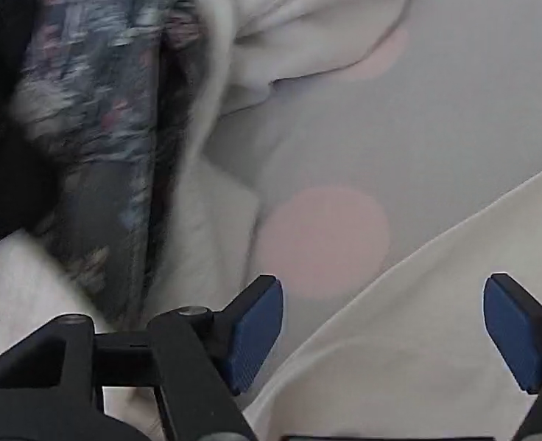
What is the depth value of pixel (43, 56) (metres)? 0.261 metres
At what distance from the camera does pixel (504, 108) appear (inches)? 12.4 inches
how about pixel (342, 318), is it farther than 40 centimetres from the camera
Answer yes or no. no
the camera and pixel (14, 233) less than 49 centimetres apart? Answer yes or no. yes
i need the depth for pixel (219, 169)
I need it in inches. 13.8 inches
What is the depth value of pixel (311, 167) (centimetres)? 33.4 centimetres
